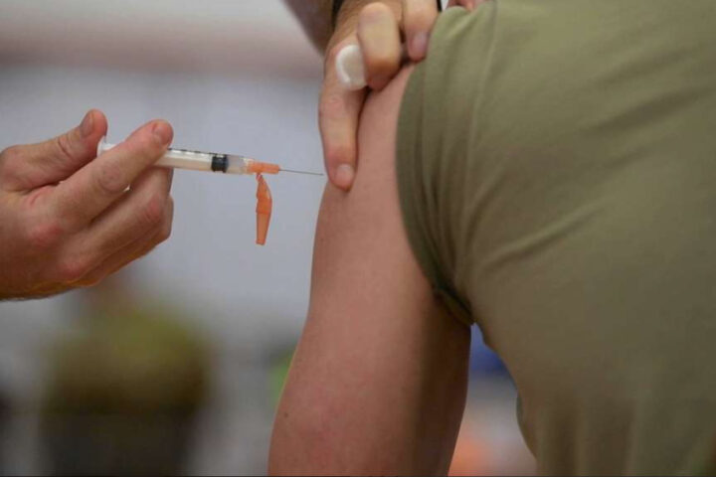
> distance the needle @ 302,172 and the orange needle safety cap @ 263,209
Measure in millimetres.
About 63 mm, straight-line.
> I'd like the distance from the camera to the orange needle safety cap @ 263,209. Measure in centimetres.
It's roughly 68.0 cm from the lens.
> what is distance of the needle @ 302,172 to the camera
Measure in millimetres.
That's 737 mm.
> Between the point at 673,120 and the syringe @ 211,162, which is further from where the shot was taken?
The syringe @ 211,162 is farther.
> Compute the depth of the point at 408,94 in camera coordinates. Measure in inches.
About 23.0 in from the camera.
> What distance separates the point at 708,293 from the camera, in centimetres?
55.8 cm, roughly.
